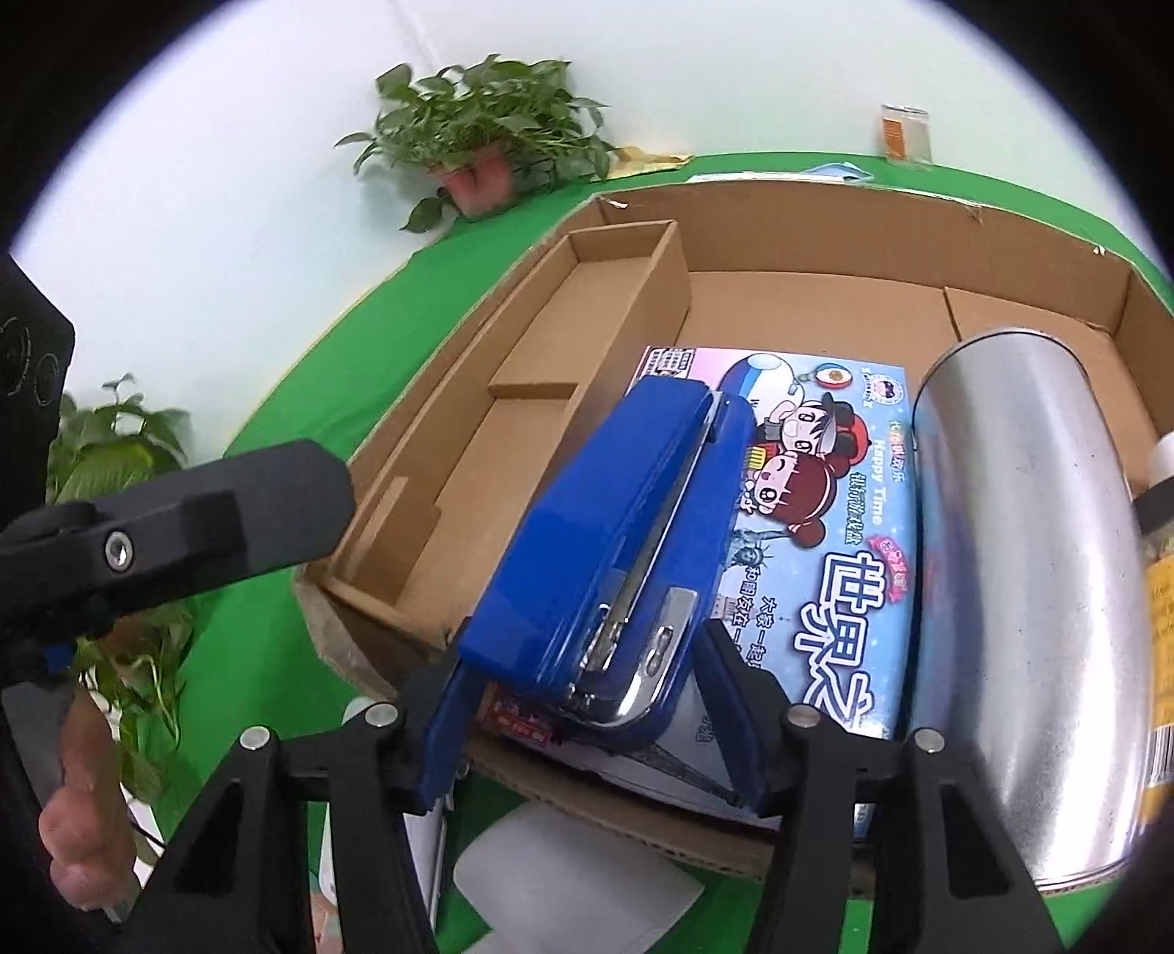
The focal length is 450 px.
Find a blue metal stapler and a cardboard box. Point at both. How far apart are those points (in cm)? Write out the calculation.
Blue metal stapler: at (596, 597), depth ≈ 10.8 cm
Cardboard box: at (878, 276), depth ≈ 23.8 cm
Offset across the image ≈ 27.2 cm
Depth offset = 23.8 - 10.8 = 13.0 cm
Straight-line distance = √(offset across the image² + depth offset²) = √(27.2² + 13.0²) = 30.1 cm
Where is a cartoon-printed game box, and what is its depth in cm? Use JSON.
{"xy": [813, 601], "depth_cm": 11.6}
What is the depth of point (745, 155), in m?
0.568
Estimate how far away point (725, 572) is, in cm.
13.2
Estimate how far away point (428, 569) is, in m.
0.174
